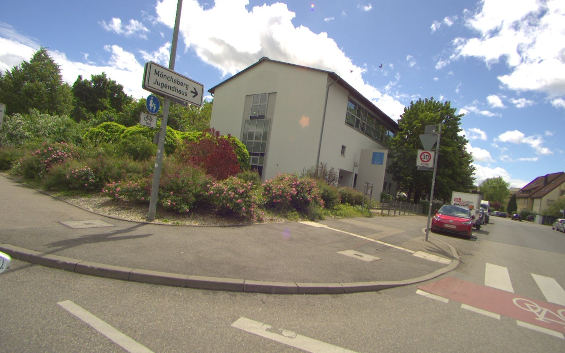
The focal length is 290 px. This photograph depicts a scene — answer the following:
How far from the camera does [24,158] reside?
48.0ft

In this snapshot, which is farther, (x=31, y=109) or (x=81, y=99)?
(x=81, y=99)

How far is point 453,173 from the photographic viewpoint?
34.1 meters

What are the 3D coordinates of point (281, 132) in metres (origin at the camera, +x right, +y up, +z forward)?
(-0.25, 4.91, 28.35)

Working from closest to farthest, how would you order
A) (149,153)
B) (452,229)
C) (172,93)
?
(172,93), (149,153), (452,229)

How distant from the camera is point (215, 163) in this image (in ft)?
35.6

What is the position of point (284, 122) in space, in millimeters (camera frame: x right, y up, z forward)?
(29, 5822, 28256)

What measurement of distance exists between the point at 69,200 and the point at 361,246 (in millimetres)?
9275

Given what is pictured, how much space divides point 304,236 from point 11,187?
11960 millimetres

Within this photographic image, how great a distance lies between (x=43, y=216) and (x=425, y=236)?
40.4ft

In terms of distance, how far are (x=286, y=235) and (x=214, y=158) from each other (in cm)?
460

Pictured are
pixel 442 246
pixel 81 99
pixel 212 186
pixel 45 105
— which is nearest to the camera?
pixel 212 186

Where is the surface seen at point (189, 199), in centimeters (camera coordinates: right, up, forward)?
(-272, -42, 832)

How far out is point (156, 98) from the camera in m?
7.04

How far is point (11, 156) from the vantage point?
17.4 meters

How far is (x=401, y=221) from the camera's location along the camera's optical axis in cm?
1761

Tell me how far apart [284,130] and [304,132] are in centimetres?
233

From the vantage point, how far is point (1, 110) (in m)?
22.1

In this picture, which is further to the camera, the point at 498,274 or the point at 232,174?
the point at 232,174

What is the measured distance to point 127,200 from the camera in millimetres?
9287

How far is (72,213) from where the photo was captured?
24.7 ft

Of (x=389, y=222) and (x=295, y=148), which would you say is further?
(x=295, y=148)

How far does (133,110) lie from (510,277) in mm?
30183
